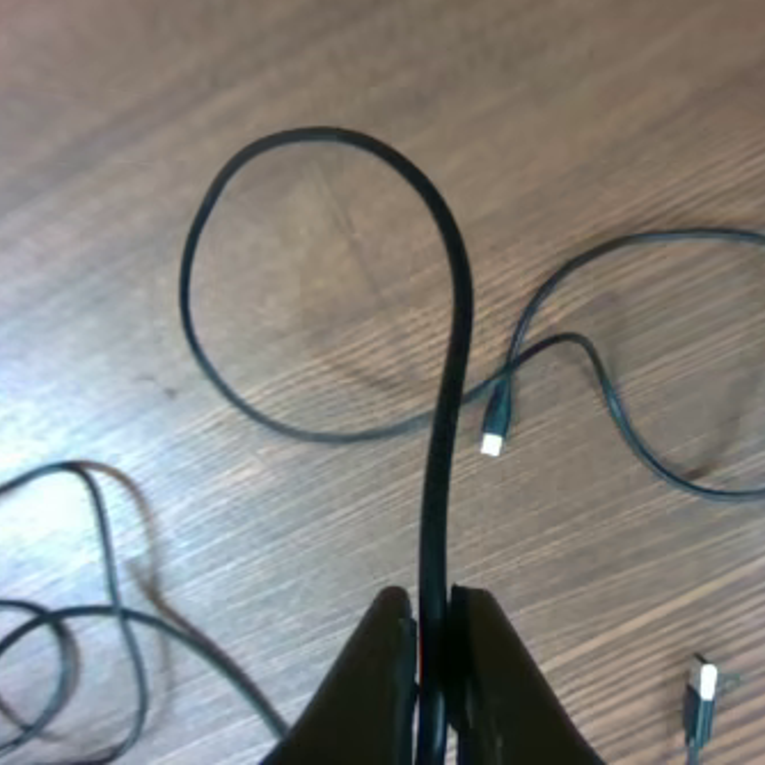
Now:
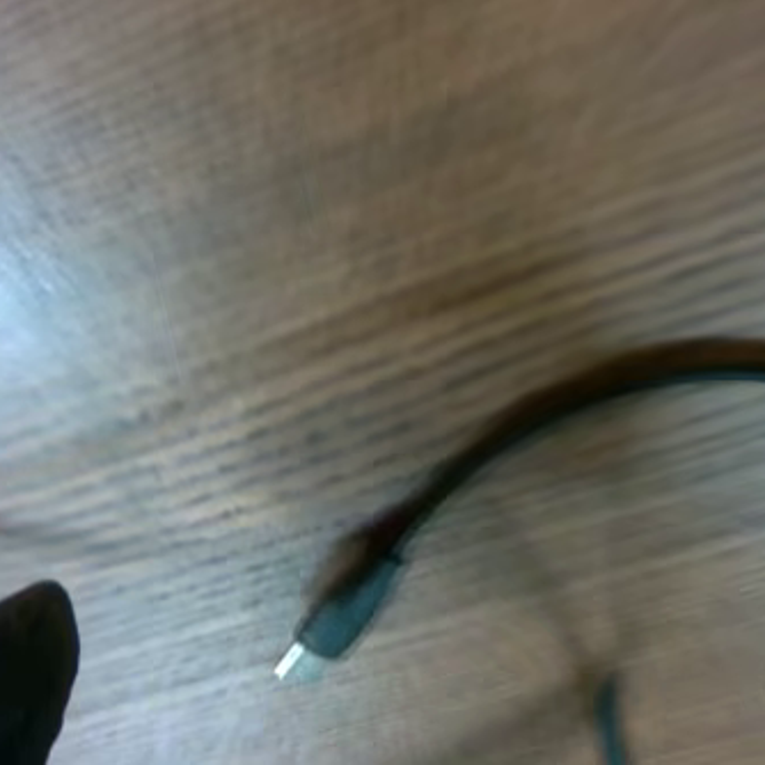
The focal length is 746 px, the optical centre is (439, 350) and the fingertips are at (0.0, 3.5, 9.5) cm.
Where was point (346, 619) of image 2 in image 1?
[500, 418]
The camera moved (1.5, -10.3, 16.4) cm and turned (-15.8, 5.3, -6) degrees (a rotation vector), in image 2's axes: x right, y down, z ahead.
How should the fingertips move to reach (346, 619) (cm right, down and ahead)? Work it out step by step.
Same point in image 1: (500, 418)
Lens distortion: small
With the camera's turn undone = (500, 418) rotated by (15.8, -5.3, 6) degrees = (434, 213)
Shift in y = 213 - 619 = -406 px
Pixels from centre = 213 - 350 = -137 px
Depth = (focal length * move down - pixels from centre * move ahead) / shift = (746 * (-10.3) - (-137) * 16.4) / (-406) = (-7683.8 - (-2246.8)) / (-406) = -5437 / (-406) = 13.4 cm
Right of the camera = (x - centre x) * depth / focal length = (346 - 439) * 13.4 / 746 = -1.7 cm
Down from the camera = (y - centre y) * depth / focal length = (619 - 350) * 13.4 / 746 = 4.8 cm
From the fingertips = (right, down, depth) - fingertips = (-1.7, 4.8, 13.4) - (0.0, 3.5, 9.5) = (-1.7, 1.3, 3.9) cm
Between the fingers? no
